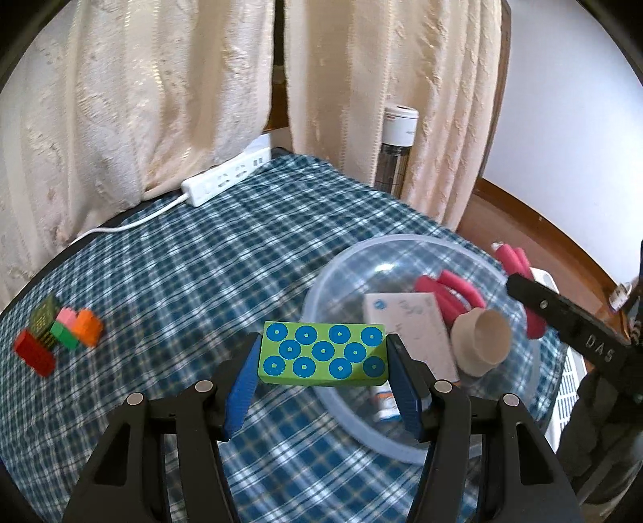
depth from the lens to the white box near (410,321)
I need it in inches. 7.2 inches
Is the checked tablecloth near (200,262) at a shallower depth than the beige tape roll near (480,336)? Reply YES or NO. NO
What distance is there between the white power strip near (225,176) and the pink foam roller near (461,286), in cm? 39.4 centimeters
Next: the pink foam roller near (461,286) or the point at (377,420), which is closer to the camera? the point at (377,420)
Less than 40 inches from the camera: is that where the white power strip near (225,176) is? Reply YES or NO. YES
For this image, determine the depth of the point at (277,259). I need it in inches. 11.0 inches
